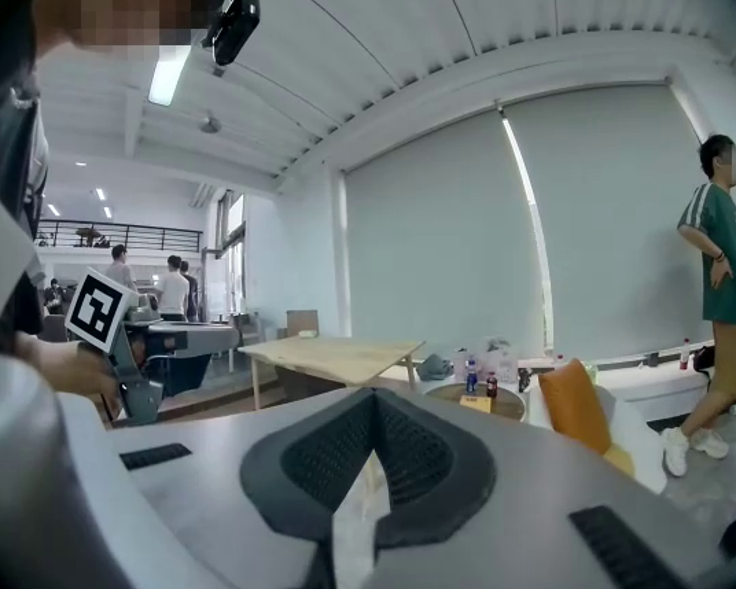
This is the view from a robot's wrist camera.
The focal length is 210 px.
A string stretched from pixel (262, 124) to pixel (456, 269) would measure 8 feet.
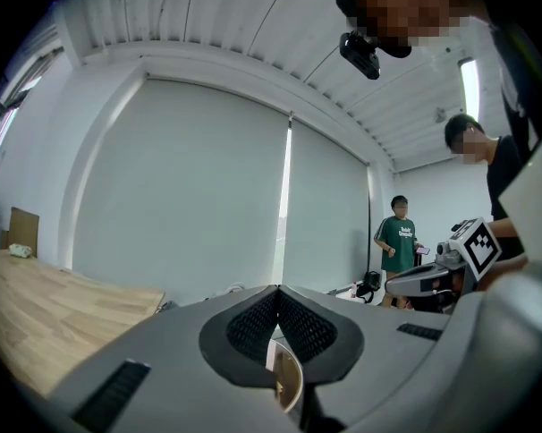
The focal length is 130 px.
A string stretched from pixel (351, 150) to pixel (161, 286) would measure 10 feet.
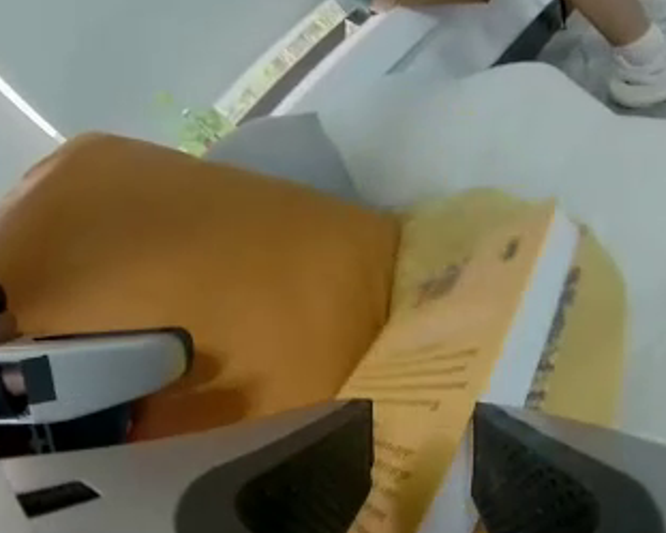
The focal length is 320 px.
A string stretched from pixel (617, 153) to pixel (555, 16) would measure 3 feet.
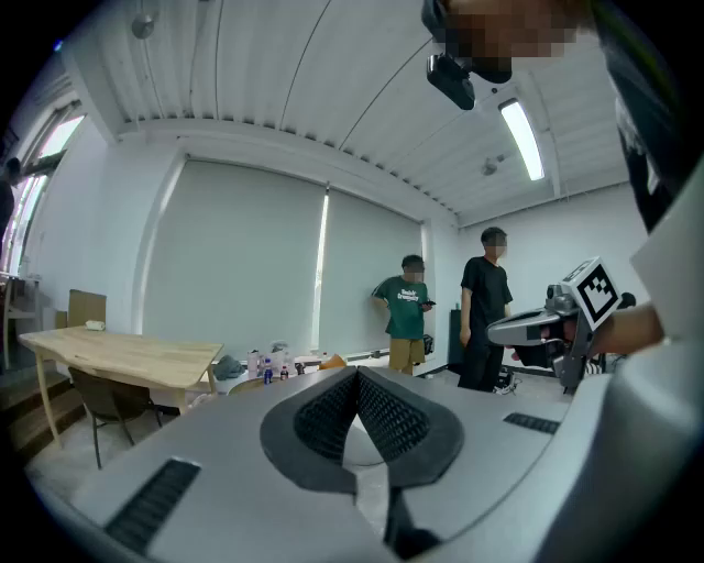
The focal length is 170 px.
A string stretched from pixel (472, 251) to pixel (396, 344) would measure 8 feet.
